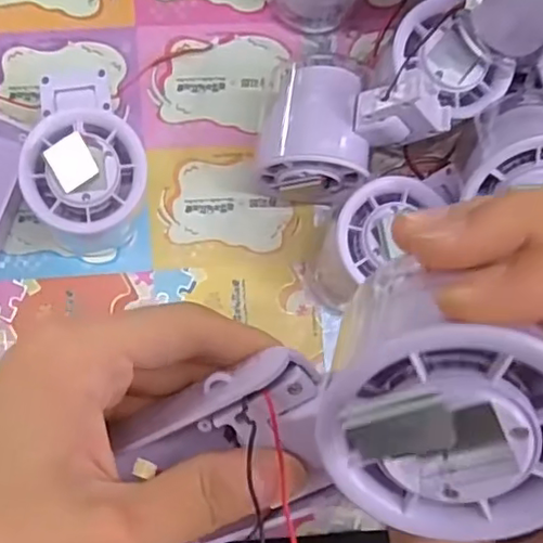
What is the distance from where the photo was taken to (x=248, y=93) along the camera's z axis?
383 mm

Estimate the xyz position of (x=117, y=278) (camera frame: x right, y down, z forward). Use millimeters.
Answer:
(-85, 4, 348)

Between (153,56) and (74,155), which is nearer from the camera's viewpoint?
(74,155)

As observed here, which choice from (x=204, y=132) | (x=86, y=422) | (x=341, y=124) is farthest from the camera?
(x=204, y=132)

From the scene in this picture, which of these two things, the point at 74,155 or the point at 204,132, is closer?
the point at 74,155

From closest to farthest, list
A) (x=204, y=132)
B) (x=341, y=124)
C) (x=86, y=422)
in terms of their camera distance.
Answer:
(x=86, y=422), (x=341, y=124), (x=204, y=132)

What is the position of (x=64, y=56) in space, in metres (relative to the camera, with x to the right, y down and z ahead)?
(-0.115, -0.115, 0.362)

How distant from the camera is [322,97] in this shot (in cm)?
34.4

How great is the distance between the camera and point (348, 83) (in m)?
0.34

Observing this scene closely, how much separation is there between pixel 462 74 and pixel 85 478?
0.909 feet

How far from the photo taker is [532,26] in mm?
340

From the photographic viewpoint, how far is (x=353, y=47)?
40.3 centimetres

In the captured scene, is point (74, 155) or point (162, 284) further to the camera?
point (162, 284)

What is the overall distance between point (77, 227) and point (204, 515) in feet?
0.57

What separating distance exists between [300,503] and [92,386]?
0.07 metres

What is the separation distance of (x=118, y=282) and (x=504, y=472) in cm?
24.1

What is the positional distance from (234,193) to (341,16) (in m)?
0.11

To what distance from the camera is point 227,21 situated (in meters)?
0.39

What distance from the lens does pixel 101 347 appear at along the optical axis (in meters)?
0.16

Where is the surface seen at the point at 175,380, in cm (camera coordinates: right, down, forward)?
(-3.1, 3.4, 19.8)

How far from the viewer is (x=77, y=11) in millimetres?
366

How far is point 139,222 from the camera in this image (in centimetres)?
35.7

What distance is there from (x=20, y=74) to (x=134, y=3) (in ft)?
0.24
